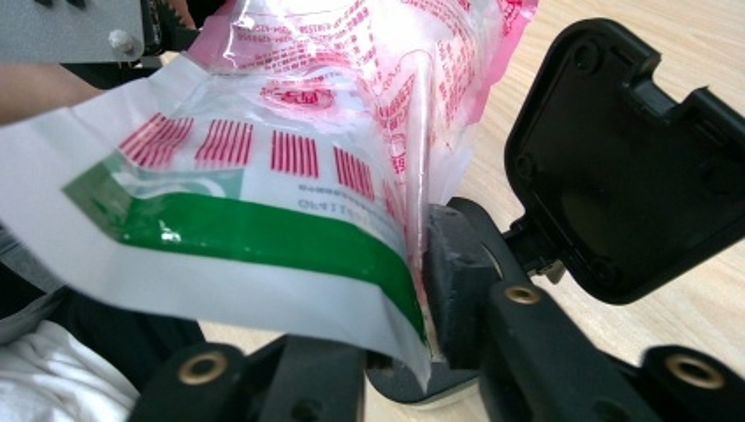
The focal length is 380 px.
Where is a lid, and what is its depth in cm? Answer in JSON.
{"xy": [624, 160], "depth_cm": 10.9}
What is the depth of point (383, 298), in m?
0.07
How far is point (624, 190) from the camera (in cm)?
11.2
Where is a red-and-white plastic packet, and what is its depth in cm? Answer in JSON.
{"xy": [234, 183], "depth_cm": 6.9}
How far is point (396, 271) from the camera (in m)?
0.07
